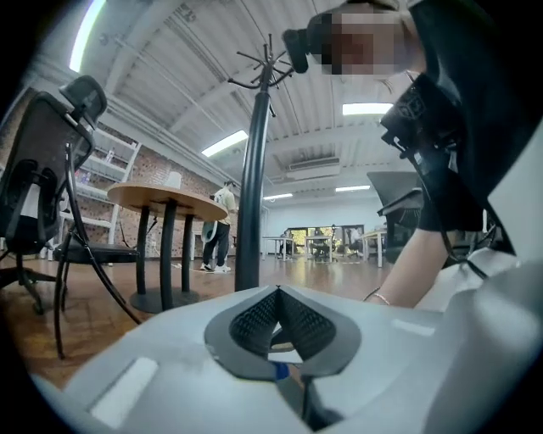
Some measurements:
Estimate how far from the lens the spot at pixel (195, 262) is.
2.71 m
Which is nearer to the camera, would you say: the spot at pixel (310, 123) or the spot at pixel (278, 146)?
the spot at pixel (310, 123)
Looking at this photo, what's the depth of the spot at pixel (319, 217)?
5.06 m
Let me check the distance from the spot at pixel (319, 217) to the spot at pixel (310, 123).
3.52 m
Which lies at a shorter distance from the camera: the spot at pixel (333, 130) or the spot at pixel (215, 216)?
the spot at pixel (215, 216)
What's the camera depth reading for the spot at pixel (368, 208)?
4.46 m
